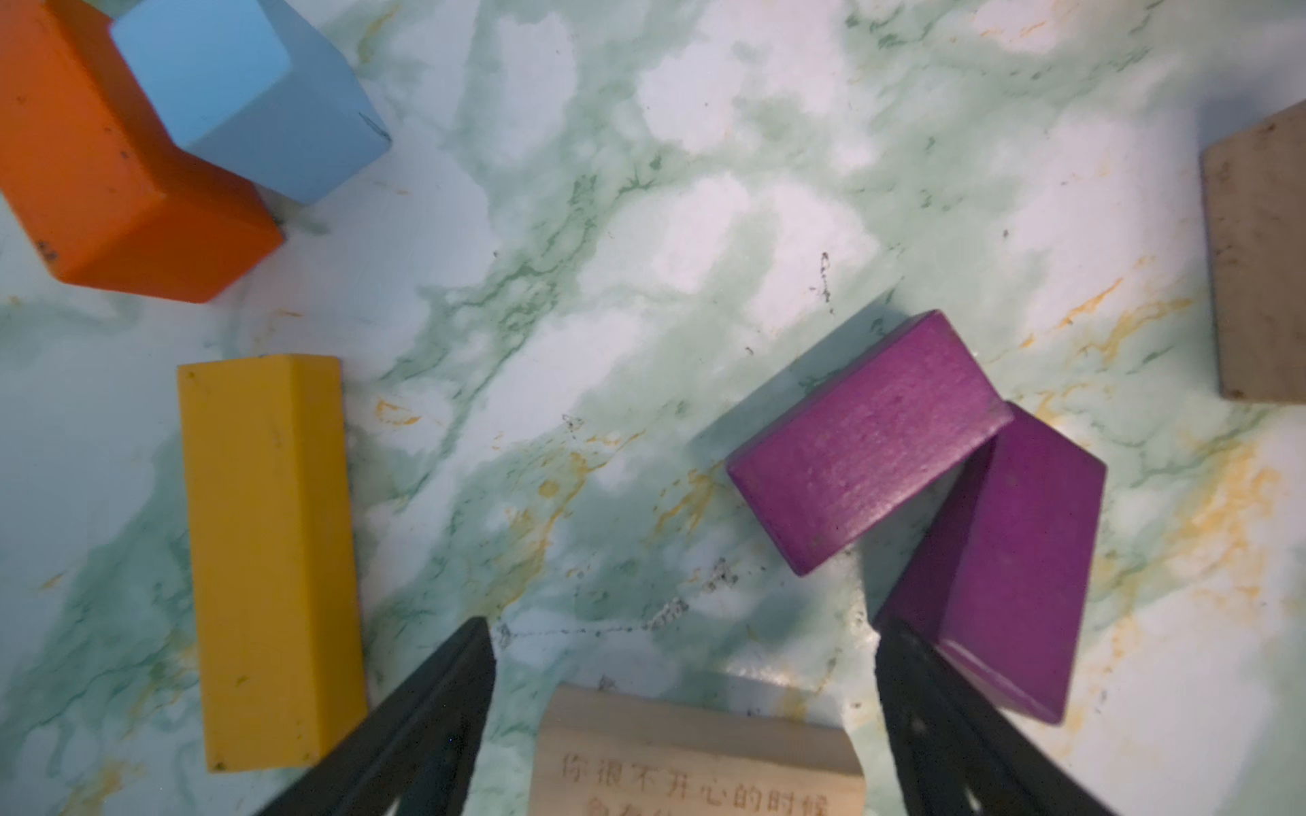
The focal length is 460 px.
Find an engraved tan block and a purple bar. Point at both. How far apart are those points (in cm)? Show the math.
Engraved tan block: pixel (699, 755), depth ≈ 10.4 cm
Purple bar: pixel (870, 446), depth ≈ 10.3 cm
Offset across the image ≈ 7.6 cm
Depth offset = 10.4 − 10.3 = 0.1 cm
Straight-line distance = √(offset across the image² + depth offset²) = √(7.6² + 0.1²) = 7.6 cm
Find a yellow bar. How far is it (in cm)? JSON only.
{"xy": [269, 557], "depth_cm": 10.7}
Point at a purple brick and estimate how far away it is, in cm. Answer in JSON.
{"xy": [994, 557], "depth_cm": 10.0}
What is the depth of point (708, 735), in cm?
10.8
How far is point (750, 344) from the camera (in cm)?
11.8
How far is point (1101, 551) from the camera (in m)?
0.114
